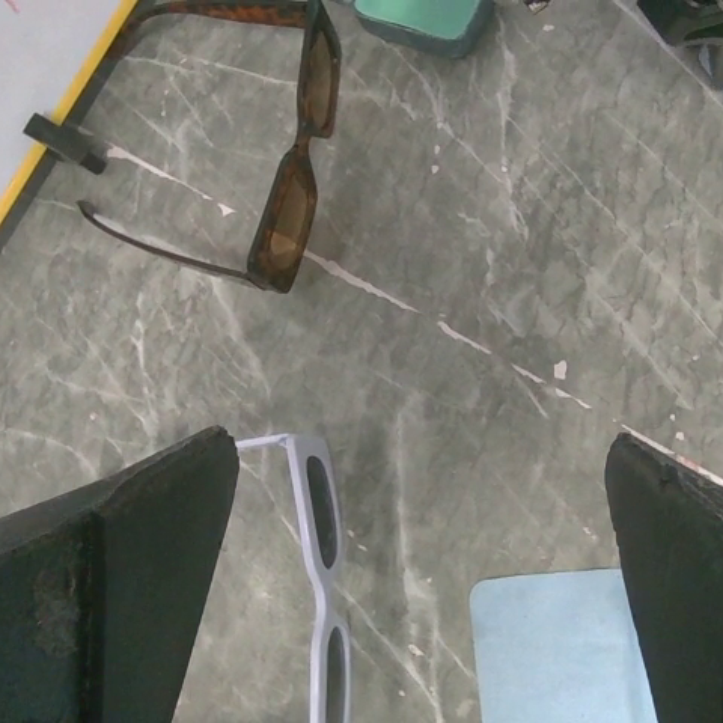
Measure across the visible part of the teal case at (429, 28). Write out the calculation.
Real size ~ 6.4 cm
Opposite edges: (365, 28), (482, 28)
Apparent size = 482 - 365 = 117 px
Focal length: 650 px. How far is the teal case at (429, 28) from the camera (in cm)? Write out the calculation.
Distance from the camera = focal length * real size / apparent size = 650 * 6.4 / 117 = 35.6 cm
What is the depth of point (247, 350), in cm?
33.8
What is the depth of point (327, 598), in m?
0.28
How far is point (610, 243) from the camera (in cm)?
30.8
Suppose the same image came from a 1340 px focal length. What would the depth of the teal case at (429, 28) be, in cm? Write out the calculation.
Distance from the camera = focal length * real size / apparent size = 1340 * 6.4 / 117 = 73.3 cm
